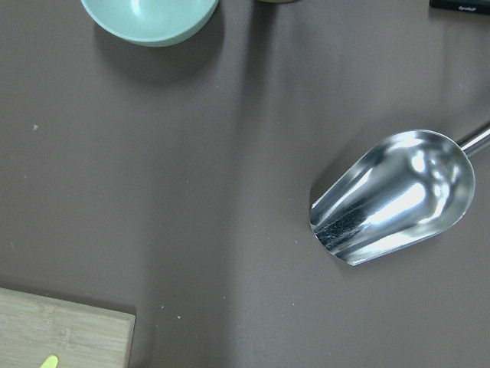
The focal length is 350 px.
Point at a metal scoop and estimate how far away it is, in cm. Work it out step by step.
Position in the image: (409, 189)
Edges: (310, 226), (469, 163)
Size in the image = sqrt((469 - 310)^2 + (226 - 163)^2) = 171 px
Actual size ≈ 14.9 cm
Depth = focal length * actual size / size in the image = 350 * 14.9 / 171 = 30.5 cm
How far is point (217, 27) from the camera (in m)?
0.362
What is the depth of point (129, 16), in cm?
35.2
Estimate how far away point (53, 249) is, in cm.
37.1
